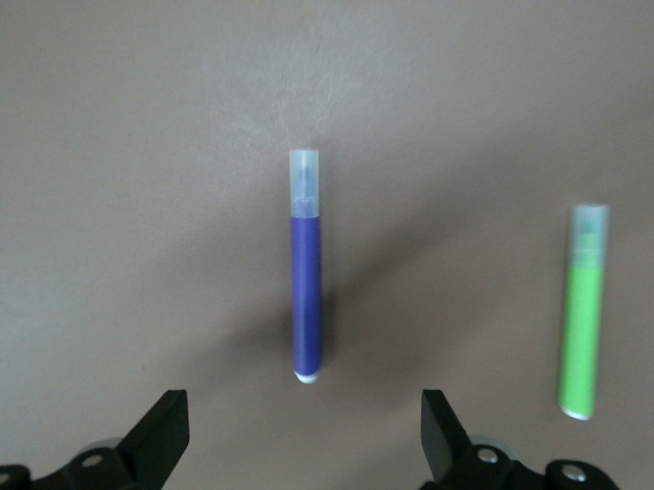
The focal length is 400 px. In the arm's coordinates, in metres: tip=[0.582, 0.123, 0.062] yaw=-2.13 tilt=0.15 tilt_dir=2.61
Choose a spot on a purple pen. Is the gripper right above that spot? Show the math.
Purple pen: pixel (305, 198)
Where the gripper would land: (311, 333)
Offset right in the picture ≈ -0.001 m
Offset up in the picture ≈ 0.076 m
Picture right, in the arm's axes = (cos(yaw), sin(yaw)) = (cos(-2.13), sin(-2.13)) = (-0.531, -0.848)
Picture up, in the arm's axes = (-sin(yaw), cos(yaw)) = (0.848, -0.531)
Move = offset right × picture right + offset up × picture up = -0.001 × (-0.531, -0.848) + 0.076 × (0.848, -0.531) = (0.065, -0.040) m
Goal = tip + move = (0.582, 0.123) + (0.065, -0.040) = (0.647, 0.083) m
Distance to move = √(0.065² + (-0.040)²) = 0.076 m
Lined up (within 0.02 m)? 0.076 ≥ 0.02, so no
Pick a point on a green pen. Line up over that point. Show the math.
Green pen: pixel (579, 347)
Where the gripper would land: (311, 333)
Offset right in the picture ≈ 0.156 m
Offset up in the picture ≈ -0.014 m
Picture right, in the arm's axes = (cos(yaw), sin(yaw)) = (cos(-2.13), sin(-2.13)) = (-0.531, -0.848)
Picture up, in the arm's axes = (-sin(yaw), cos(yaw)) = (0.848, -0.531)
Move = offset right × picture right + offset up × picture up = 0.156 × (-0.531, -0.848) + (-0.014) × (0.848, -0.531) = (-0.095, -0.125) m
Goal = tip + move = (0.582, 0.123) + (-0.095, -0.125) = (0.487, -0.002) m
Distance to move = √((-0.095)² + (-0.125)²) = 0.157 m
Already lined up (within 0.02 m)? 0.157 ≥ 0.02, so no
